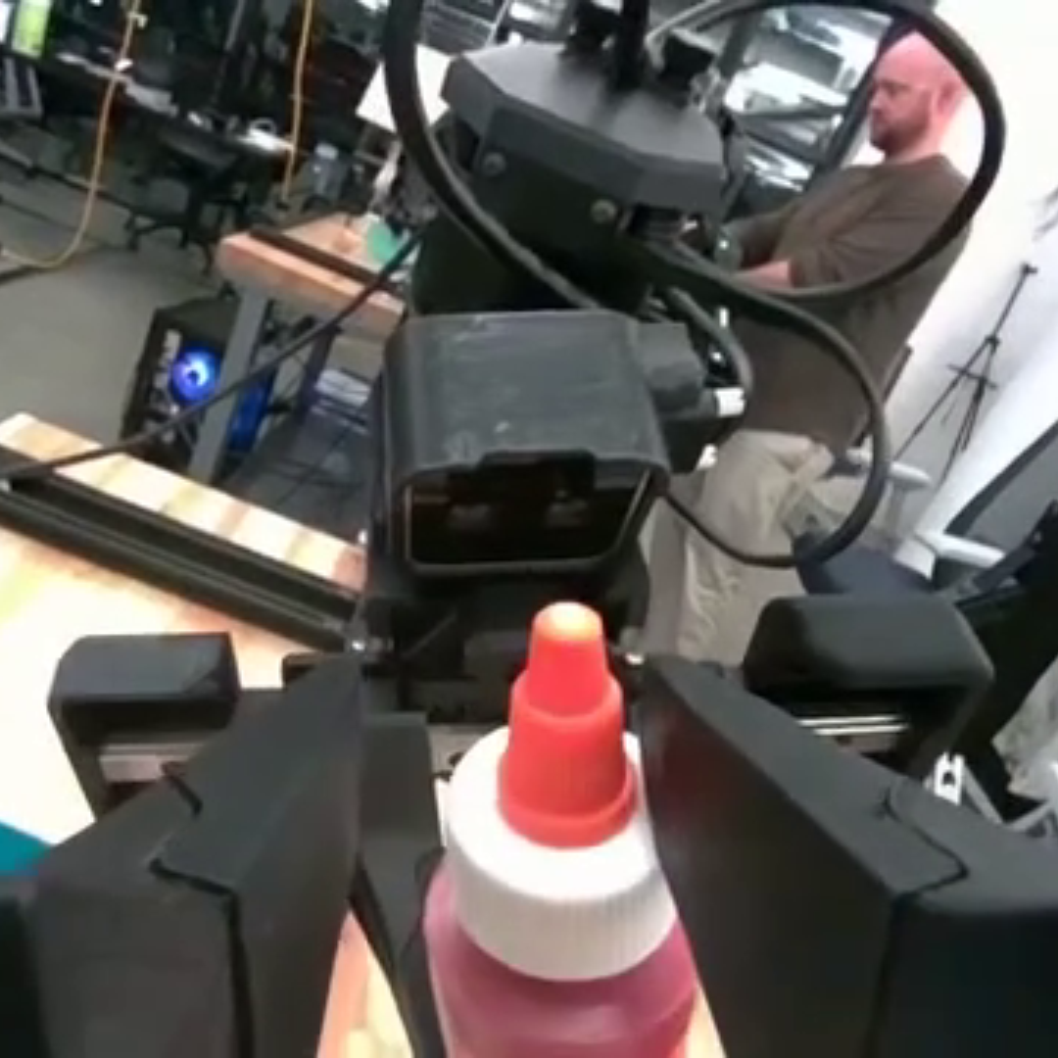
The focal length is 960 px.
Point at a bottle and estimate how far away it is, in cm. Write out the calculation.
Location: (562, 968)
Edges: (438, 870), (647, 823)
Span in pixels = √((647 - 438)² + (870 - 823)²) = 214 px
Real span ≈ 2.3 cm
Distance from the camera = focal length · real span / span in pixels = 960 · 2.3 / 214 = 10.3 cm
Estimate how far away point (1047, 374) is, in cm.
339.7
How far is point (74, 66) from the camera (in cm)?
385.7
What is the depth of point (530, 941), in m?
0.096
